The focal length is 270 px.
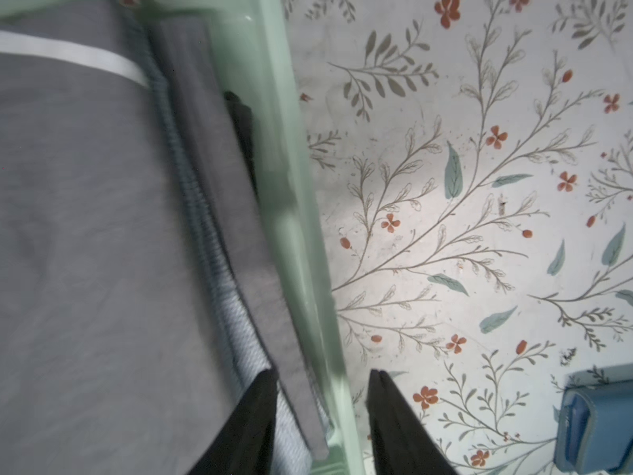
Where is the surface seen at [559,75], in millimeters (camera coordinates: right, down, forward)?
(162, -100, 169)

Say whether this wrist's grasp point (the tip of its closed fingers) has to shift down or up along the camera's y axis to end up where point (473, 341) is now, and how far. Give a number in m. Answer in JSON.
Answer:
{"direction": "down", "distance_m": 0.026}

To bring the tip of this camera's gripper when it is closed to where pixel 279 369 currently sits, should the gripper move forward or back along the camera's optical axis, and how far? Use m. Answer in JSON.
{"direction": "forward", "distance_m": 0.058}

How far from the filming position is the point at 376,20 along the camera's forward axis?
0.514 ft

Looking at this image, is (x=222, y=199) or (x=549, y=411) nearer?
(x=222, y=199)

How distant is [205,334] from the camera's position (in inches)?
5.12

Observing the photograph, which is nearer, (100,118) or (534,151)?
(100,118)

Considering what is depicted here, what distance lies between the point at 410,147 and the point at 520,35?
9.5 centimetres

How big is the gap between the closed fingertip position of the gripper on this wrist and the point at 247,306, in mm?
68

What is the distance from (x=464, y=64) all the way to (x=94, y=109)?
200mm

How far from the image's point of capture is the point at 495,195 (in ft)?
0.59

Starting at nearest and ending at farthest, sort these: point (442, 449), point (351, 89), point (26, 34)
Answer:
point (26, 34) → point (351, 89) → point (442, 449)

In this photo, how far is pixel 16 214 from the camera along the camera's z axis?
12.0 centimetres

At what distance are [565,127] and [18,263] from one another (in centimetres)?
31.8

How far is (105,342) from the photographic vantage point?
0.435 feet

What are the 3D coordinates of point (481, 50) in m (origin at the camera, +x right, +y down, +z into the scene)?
(0.105, -0.111, 0.163)

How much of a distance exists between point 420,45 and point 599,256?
200 millimetres

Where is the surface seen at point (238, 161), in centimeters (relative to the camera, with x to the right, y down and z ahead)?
(-4.0, -3.7, 13.9)

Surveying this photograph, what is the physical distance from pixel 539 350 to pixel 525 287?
5.5 centimetres

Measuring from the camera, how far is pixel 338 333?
19.3cm

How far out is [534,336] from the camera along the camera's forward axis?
0.20 meters

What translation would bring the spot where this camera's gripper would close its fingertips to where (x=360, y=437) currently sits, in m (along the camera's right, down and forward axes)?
(0.030, 0.097, 0.115)

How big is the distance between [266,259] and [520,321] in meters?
0.20

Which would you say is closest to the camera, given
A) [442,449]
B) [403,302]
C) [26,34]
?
[26,34]

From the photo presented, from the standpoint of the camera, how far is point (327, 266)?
18.3 cm

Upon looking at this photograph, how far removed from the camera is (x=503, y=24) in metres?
0.16

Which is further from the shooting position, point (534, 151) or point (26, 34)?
point (534, 151)
